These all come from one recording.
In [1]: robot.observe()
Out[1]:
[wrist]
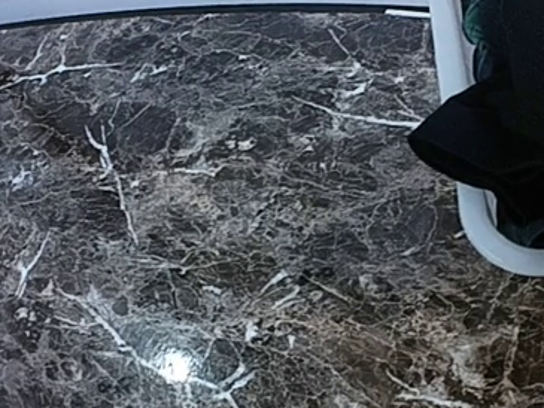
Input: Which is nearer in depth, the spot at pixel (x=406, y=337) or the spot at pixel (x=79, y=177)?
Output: the spot at pixel (x=406, y=337)
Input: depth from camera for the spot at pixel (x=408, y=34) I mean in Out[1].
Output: 44.6 cm
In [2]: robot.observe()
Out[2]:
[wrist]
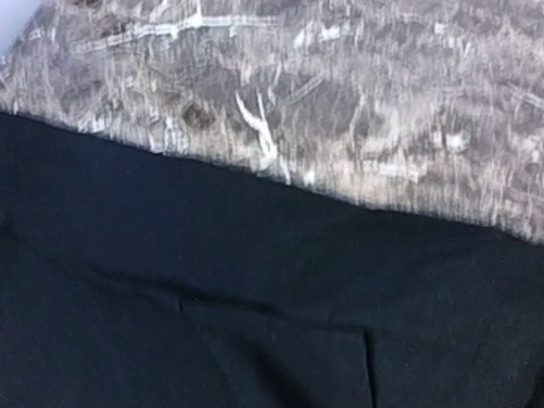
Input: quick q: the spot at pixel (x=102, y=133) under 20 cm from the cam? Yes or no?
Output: no
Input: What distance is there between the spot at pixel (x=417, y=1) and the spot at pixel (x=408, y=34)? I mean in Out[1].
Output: 6.2 cm
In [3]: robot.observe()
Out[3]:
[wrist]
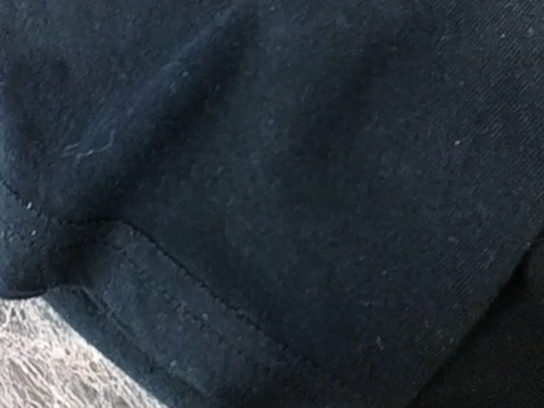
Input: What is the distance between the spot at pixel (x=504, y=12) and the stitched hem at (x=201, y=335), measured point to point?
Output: 7.8 cm
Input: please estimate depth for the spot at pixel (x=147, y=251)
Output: 9.9 cm
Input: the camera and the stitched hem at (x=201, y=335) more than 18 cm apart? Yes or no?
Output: no
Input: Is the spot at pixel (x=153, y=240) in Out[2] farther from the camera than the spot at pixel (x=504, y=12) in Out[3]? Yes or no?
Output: yes
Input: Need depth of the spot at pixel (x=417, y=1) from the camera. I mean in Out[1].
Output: 47.8 cm
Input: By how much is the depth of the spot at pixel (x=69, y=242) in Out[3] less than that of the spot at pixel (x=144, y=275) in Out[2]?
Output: 29.3 cm
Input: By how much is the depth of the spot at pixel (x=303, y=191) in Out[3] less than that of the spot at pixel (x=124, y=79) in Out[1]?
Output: 44.9 cm
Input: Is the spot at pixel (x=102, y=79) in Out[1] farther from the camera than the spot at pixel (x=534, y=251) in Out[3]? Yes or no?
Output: yes
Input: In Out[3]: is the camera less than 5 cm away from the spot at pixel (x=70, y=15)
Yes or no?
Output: no
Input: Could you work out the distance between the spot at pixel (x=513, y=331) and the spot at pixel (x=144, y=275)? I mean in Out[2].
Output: 26.9 cm
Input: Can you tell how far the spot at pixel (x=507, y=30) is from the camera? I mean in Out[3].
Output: 6.7 cm
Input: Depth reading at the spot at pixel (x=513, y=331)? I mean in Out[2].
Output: 24.8 cm
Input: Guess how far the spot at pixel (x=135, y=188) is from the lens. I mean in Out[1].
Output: 45.2 cm
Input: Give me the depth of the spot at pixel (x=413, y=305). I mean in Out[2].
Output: 28.7 cm
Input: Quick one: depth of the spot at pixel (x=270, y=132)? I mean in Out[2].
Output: 40.6 cm
